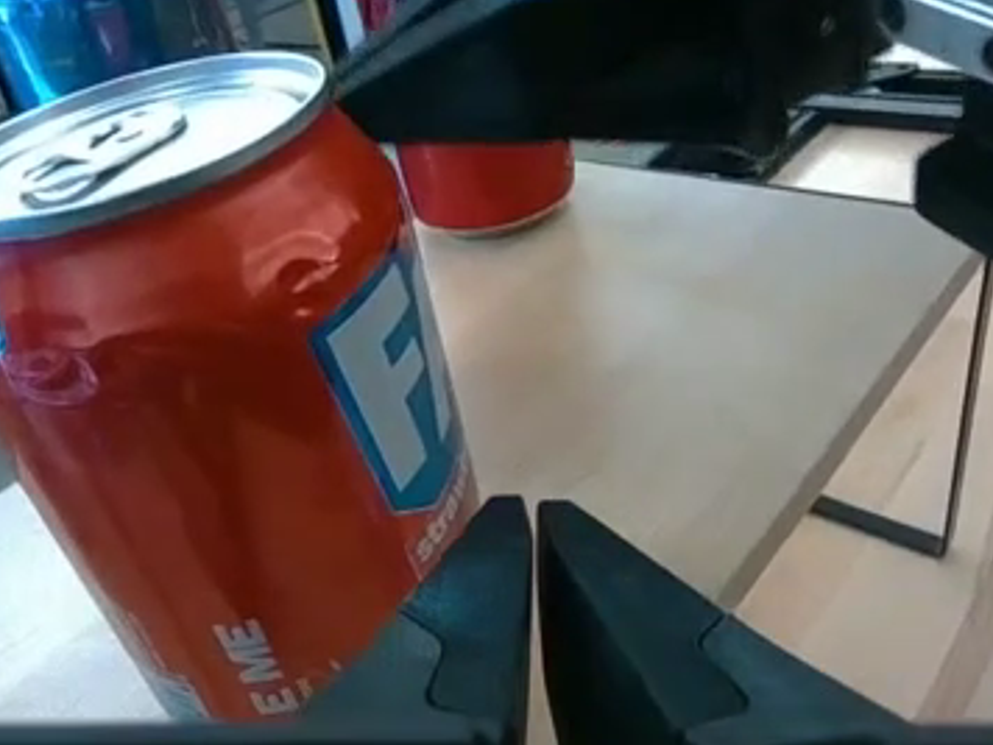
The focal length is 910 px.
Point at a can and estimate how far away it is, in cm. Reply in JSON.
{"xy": [205, 414], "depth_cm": 10.1}
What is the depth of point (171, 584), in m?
0.114
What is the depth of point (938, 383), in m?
0.439
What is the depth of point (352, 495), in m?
0.116
